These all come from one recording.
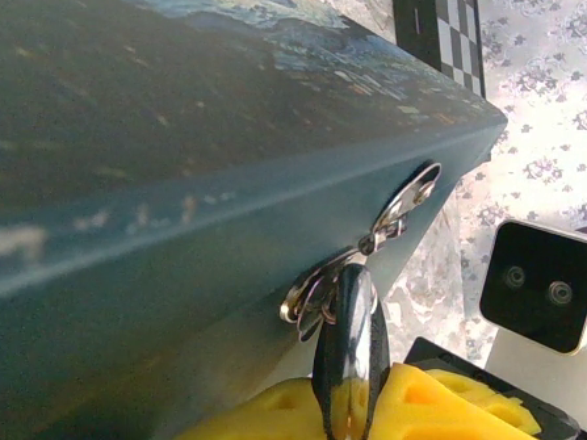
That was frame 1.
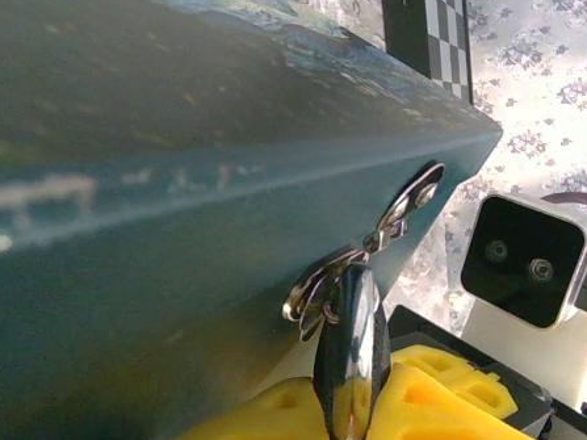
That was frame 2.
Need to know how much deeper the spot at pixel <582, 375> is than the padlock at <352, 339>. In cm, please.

Approximately 10.5cm.

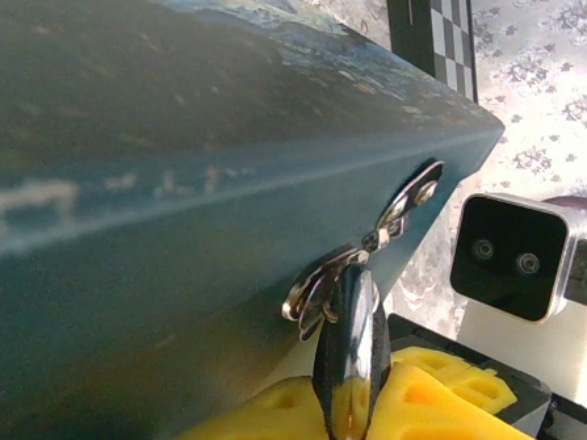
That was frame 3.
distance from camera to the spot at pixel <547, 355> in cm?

Approximately 19.0cm.

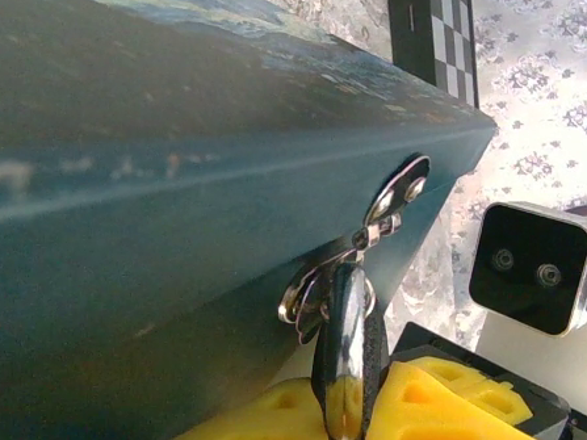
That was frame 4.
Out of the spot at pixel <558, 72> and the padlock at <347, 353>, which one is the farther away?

The spot at pixel <558, 72>.

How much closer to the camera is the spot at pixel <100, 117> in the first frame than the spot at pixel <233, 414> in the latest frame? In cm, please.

2.2cm.

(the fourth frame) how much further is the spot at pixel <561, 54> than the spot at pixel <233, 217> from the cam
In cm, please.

Approximately 56.8cm.

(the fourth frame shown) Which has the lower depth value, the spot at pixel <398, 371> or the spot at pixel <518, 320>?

The spot at pixel <398, 371>.

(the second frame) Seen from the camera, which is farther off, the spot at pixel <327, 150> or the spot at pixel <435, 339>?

The spot at pixel <435, 339>.

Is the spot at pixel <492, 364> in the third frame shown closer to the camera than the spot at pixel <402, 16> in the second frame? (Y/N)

Y.

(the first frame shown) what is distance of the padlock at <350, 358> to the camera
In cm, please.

Approximately 7.3cm.

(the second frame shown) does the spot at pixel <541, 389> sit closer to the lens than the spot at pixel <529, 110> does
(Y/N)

Y.

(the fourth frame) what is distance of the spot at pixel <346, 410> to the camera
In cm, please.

Approximately 6.9cm.

